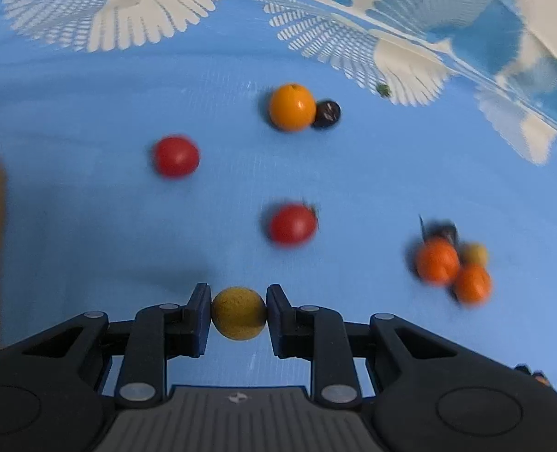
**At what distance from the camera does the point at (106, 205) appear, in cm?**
In camera coordinates, the point at (106, 205) has a depth of 21.2 cm.

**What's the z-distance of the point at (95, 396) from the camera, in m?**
The range from the camera to the point at (95, 396) is 0.053 m.

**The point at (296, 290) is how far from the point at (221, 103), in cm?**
From the point at (221, 103) to the point at (296, 290) it is 15.9 cm.

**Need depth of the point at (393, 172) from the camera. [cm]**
The z-distance from the camera to the point at (393, 172) is 30.4 cm.

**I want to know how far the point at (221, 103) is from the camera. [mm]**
Relative to the camera, the point at (221, 103) sits at a depth of 264 mm.

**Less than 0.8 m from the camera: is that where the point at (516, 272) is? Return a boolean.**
true

